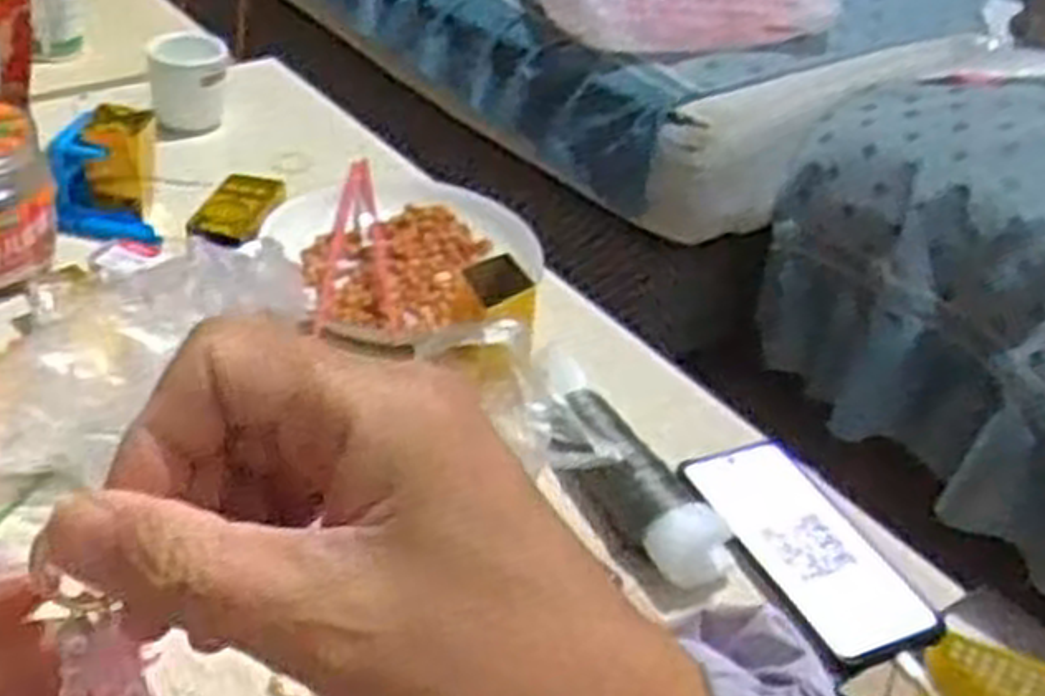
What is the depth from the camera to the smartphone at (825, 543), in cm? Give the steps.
Edges: (716, 453), (899, 652)
Actual size parallel to the image plane ~ 15.2 cm
Size in the image = sqrt((899 - 716)**2 + (652 - 453)**2) = 270 px
Focal length ~ 1280 px
Distance from the camera = focal length * actual size / size in the image = 1280 * 15.2 / 270 = 72.1 cm
